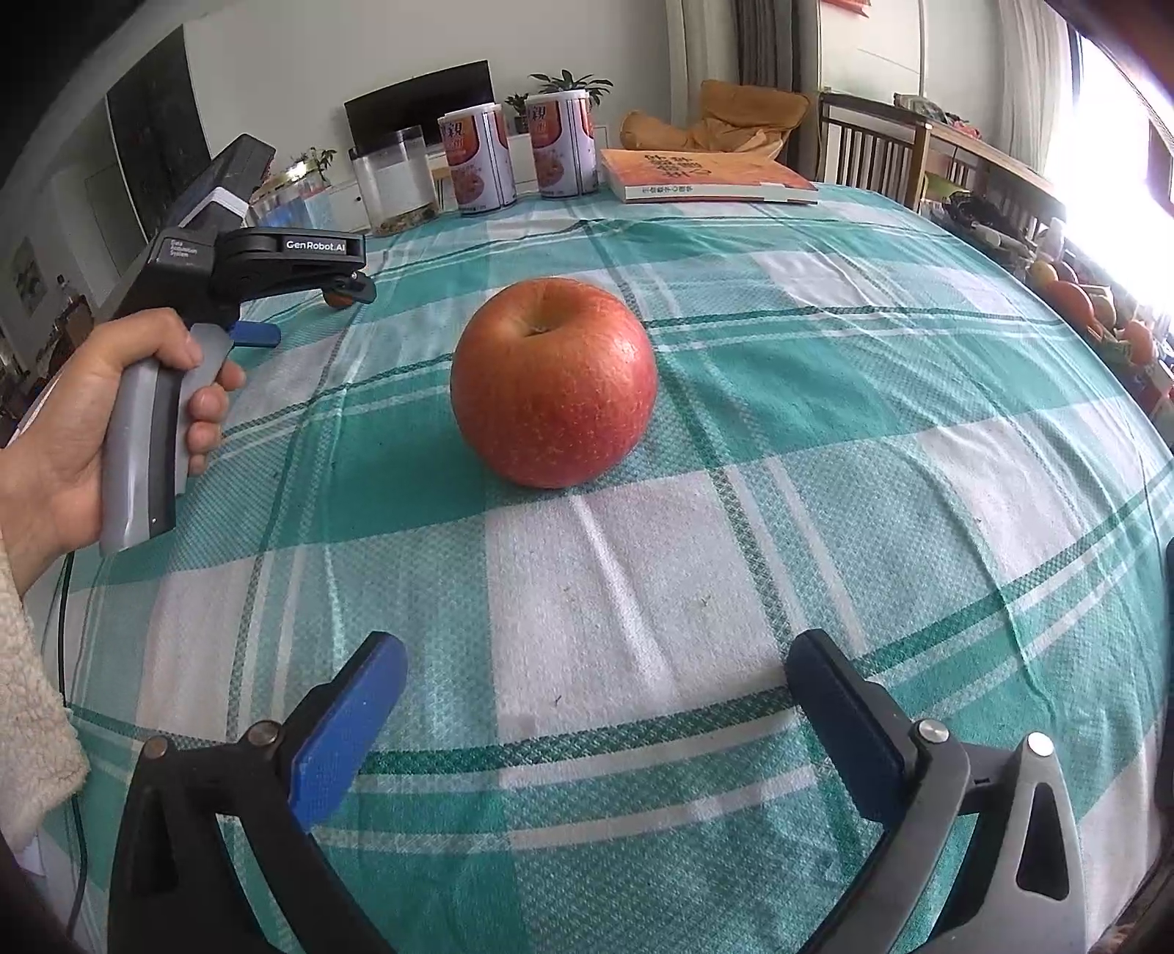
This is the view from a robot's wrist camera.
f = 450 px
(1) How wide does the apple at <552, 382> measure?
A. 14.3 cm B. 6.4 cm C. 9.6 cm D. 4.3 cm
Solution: B
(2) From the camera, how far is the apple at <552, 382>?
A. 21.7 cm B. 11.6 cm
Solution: B
